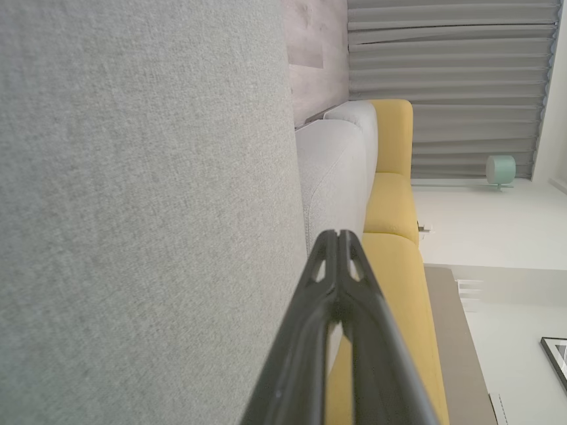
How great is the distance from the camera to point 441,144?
338.1 centimetres

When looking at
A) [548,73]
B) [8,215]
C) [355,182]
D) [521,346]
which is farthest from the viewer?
[548,73]

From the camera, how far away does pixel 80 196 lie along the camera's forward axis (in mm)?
132

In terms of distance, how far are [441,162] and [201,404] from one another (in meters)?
3.817

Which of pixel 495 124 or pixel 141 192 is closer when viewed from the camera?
pixel 141 192

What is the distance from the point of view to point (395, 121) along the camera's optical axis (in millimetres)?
2669

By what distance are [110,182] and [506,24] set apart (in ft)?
12.745

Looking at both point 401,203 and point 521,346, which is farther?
point 401,203

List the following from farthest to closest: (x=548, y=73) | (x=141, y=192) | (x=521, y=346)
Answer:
1. (x=548, y=73)
2. (x=521, y=346)
3. (x=141, y=192)

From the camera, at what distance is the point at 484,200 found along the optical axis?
281.7 centimetres

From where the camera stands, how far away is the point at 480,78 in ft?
9.869

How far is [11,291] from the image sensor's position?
0.111 meters

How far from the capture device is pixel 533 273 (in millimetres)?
1718

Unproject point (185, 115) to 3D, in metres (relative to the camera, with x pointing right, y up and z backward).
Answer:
(-0.053, 0.053, -0.187)

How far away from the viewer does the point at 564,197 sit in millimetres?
2684

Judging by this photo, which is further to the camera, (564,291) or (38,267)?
(564,291)

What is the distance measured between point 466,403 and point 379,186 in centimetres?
161.2

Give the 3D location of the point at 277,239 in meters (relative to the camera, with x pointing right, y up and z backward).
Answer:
(-0.005, -0.026, -0.318)

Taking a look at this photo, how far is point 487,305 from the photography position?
1.848 meters

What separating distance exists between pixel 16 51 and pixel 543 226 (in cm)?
295.5

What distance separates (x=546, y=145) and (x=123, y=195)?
4.116 metres

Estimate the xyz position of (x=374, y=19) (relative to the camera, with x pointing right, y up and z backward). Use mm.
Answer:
(915, 1960, -3123)

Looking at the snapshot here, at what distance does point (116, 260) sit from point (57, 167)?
43 millimetres
